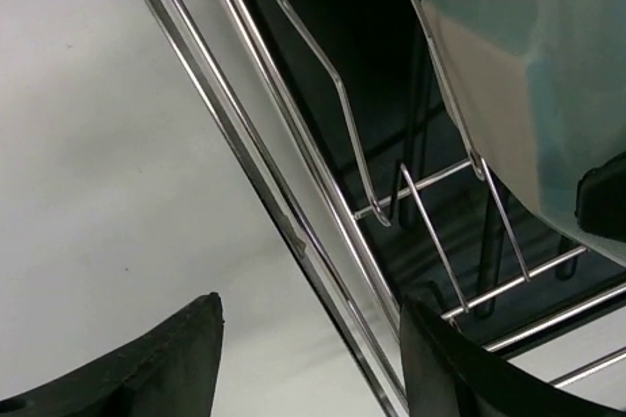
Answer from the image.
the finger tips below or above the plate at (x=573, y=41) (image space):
below
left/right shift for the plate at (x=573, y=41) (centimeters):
right: 4.6
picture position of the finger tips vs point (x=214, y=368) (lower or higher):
higher
